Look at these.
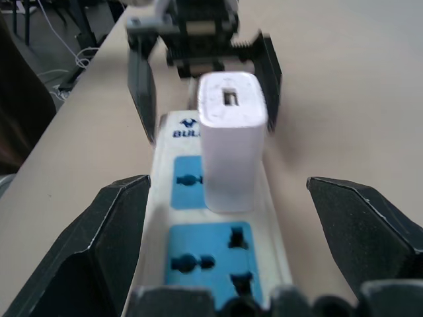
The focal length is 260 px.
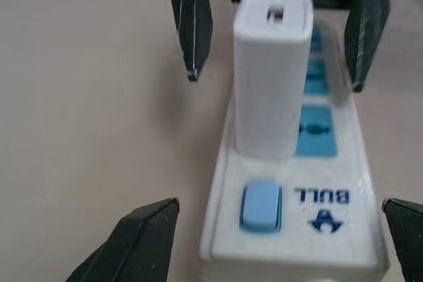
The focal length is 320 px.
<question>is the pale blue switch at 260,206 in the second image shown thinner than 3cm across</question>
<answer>Yes.</answer>
